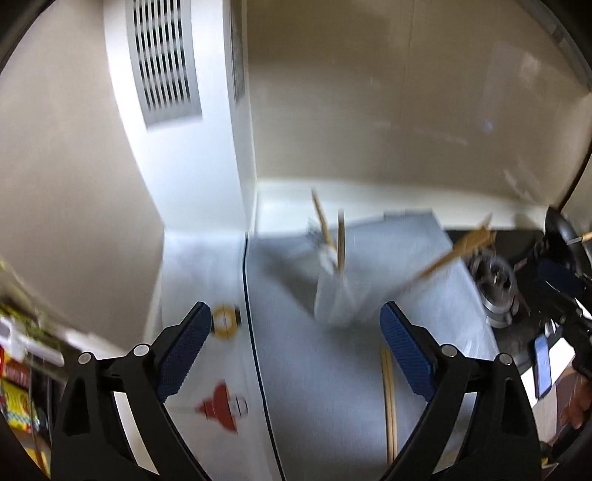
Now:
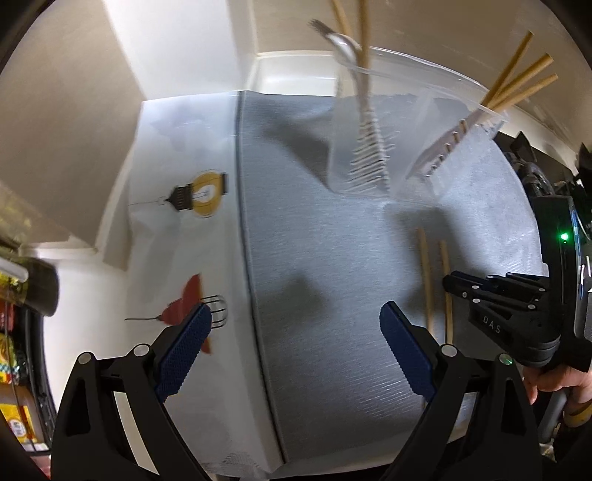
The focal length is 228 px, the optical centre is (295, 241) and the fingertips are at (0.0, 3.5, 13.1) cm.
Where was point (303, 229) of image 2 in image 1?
[298, 352]
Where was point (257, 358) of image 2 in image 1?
[270, 438]
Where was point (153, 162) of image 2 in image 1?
[179, 291]
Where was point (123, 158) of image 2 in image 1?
[153, 284]
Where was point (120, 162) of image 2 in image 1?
[152, 288]
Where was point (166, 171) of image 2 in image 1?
[190, 299]
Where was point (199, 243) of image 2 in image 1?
[223, 359]
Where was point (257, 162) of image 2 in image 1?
[261, 297]
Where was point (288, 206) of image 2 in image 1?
[286, 334]
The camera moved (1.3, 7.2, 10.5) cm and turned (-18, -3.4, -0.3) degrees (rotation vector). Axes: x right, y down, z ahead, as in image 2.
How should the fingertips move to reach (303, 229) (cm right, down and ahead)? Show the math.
Match in image 1: (298, 352)
Lens distortion: too large to triangulate
Depth ≈ 23.1 cm
Right of the camera = (x - centre x) · depth / focal length = (303 - 295) · 23.1 / 228 = 0.8 cm
Down from the camera = (y - centre y) · depth / focal length = (229 - 241) · 23.1 / 228 = -1.2 cm
Offset = (right, down, depth) - fingertips = (0.8, -1.2, 23.1) - (0.0, 3.5, 13.1) = (0.8, -4.7, 10.0) cm
Between the fingers? no
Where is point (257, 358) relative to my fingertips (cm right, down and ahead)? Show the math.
Match in image 1: (270, 438)
Lens distortion: too large to triangulate
Depth ≈ 18.1 cm
Right of the camera ≈ -3.4 cm
Down from the camera ≈ 10.4 cm
Offset = (right, down, depth) - fingertips = (-3.4, 10.4, 18.1) - (0.0, 3.5, 13.1) = (-3.4, 6.9, 5.0) cm
Between the fingers? no
